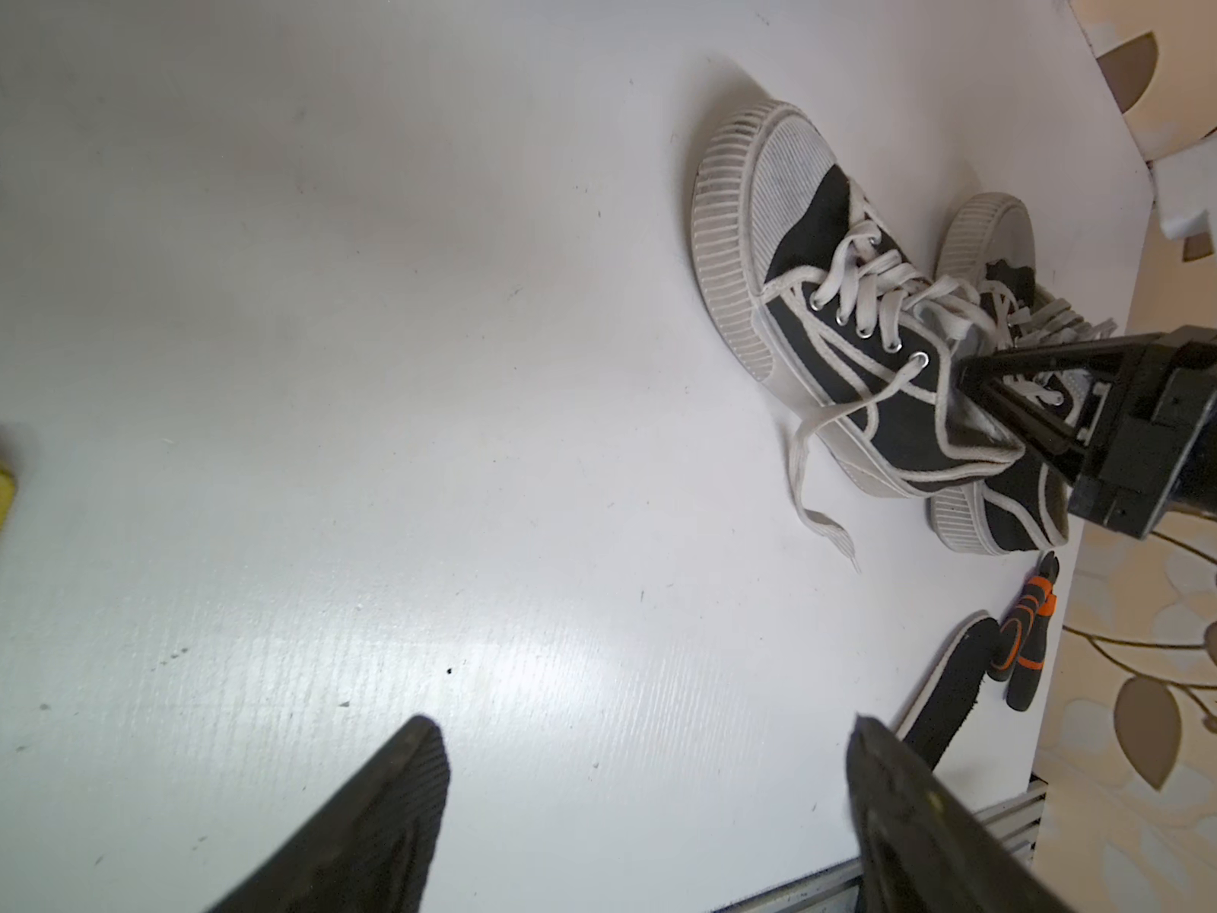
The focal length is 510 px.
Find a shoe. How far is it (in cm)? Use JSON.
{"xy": [792, 239], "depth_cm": 23.7}
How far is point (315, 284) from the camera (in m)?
0.170
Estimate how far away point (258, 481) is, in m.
0.167
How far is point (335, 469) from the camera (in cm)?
17.9
